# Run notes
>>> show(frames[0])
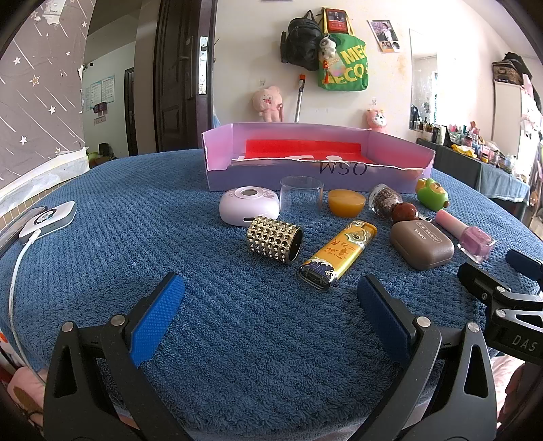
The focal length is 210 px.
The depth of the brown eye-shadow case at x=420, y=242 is 12 cm.
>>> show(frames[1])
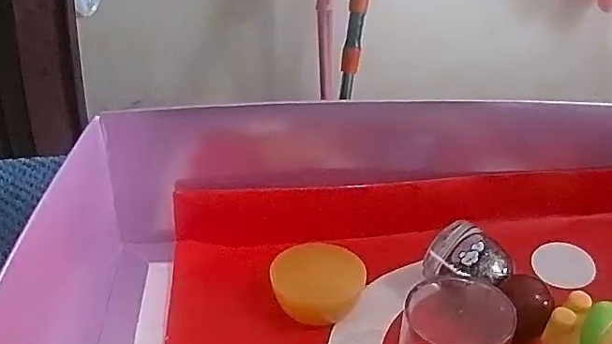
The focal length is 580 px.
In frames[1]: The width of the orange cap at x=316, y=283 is 4 cm.
